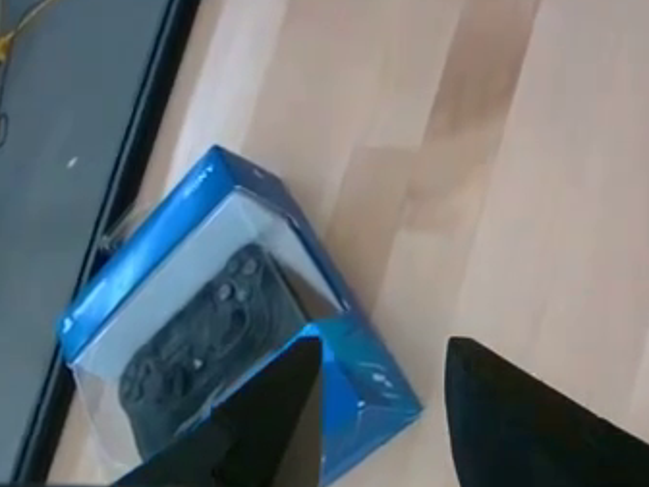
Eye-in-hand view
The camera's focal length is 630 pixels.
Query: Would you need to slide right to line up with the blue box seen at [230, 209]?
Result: no
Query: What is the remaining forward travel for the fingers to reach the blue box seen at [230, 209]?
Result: The forward distance from the fingertips along the gripper's pointing direction to the blue box seen at [230, 209] is 25.1 centimeters.
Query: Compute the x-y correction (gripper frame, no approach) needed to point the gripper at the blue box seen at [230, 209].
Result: The sideways and vertical offset from the gripper's axis to the blue box seen at [230, 209] is 6.5 centimeters to the left and 3.8 centimeters down.
